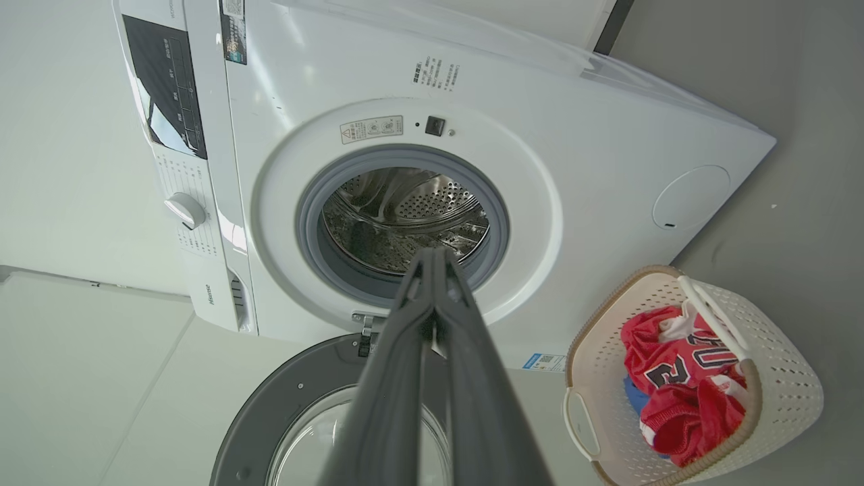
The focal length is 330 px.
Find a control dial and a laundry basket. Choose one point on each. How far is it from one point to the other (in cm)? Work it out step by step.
Control dial: pixel (181, 203), depth ≈ 47.7 cm
Laundry basket: pixel (784, 407), depth ≈ 32.0 cm
Offset in the image plane ≈ 76.1 cm
Depth offset = 47.7 − 32.0 = 15.7 cm
Distance = √(offset in the image plane² + depth offset²) = √(76.1² + 15.7²) = 77.7 cm
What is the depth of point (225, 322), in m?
0.671
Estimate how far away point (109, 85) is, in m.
0.964
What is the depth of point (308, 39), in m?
0.345
